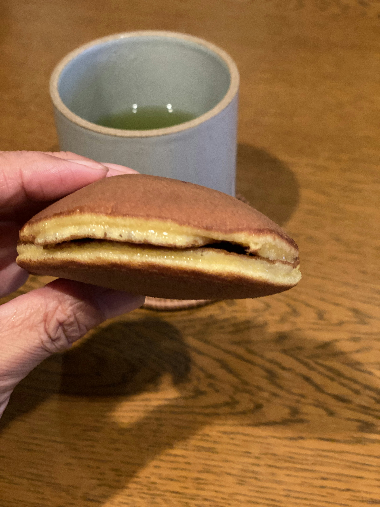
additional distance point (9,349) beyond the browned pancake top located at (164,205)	49 millimeters
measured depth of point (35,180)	287 millimeters
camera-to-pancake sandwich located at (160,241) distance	214 millimeters
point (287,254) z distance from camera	235 millimeters
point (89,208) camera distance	220 millimeters
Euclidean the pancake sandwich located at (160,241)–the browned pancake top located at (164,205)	12 millimeters
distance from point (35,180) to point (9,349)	71 millimeters
